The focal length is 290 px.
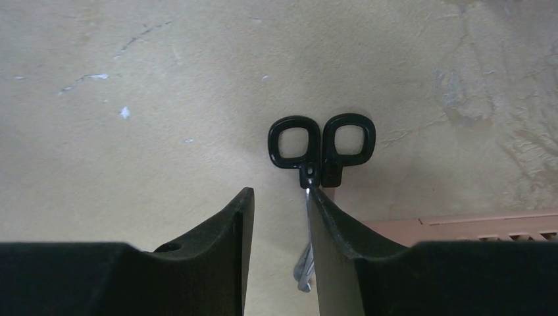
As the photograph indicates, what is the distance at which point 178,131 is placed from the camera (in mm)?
166

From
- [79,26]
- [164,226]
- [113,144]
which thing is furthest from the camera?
[164,226]

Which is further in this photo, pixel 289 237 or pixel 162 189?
pixel 289 237

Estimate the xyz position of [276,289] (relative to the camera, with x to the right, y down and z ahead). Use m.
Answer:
(-0.007, 0.104, 0.233)

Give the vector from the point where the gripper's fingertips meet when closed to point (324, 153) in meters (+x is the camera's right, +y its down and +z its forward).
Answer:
(0.026, -0.021, 0.024)

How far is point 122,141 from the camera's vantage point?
168 mm

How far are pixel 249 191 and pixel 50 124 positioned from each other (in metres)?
0.125

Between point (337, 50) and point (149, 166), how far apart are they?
130 millimetres

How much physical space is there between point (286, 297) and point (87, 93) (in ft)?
0.667

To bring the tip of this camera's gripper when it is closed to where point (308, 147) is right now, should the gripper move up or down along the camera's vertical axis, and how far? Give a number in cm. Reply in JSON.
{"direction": "up", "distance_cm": 2.4}

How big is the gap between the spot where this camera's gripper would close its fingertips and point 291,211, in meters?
0.050

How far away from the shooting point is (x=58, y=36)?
14.0 centimetres

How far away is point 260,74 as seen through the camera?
6.02 inches

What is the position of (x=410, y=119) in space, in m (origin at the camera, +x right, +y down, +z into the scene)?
(0.075, -0.026, 0.168)

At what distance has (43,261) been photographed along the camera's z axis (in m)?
0.033

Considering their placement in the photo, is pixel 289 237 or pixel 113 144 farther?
pixel 289 237

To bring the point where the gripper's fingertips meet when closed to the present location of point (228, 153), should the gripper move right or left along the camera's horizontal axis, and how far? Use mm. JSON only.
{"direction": "left", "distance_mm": 33}

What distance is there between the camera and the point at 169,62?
148mm

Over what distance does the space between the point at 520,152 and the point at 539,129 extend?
0.66 inches

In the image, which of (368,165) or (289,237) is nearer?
(368,165)

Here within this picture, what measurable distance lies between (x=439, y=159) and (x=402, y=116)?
42 millimetres

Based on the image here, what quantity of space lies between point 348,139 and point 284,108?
43 millimetres

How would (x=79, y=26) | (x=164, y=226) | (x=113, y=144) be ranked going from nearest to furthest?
(x=79, y=26)
(x=113, y=144)
(x=164, y=226)

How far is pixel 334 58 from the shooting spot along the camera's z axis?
0.150m

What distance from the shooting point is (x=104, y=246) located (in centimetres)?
3.5

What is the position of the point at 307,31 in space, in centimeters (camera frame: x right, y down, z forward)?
(1.2, -6.6, 14.4)

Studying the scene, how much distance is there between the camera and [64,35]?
140 millimetres
